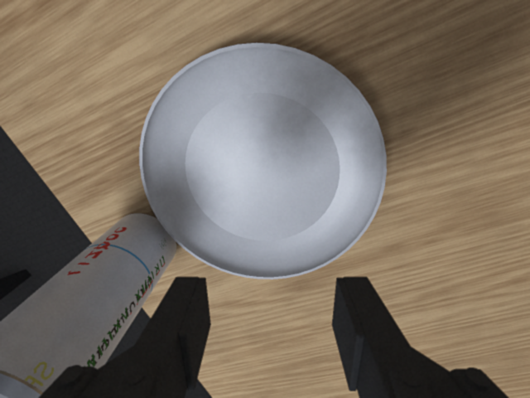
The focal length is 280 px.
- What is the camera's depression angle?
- 65°
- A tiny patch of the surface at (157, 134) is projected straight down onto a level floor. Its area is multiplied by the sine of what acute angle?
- 57°
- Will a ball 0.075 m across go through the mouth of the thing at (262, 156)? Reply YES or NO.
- YES
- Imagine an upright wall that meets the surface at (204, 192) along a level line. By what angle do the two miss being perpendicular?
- 0°
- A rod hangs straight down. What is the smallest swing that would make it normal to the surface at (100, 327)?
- 90°
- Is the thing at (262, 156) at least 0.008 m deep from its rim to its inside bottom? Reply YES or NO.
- YES
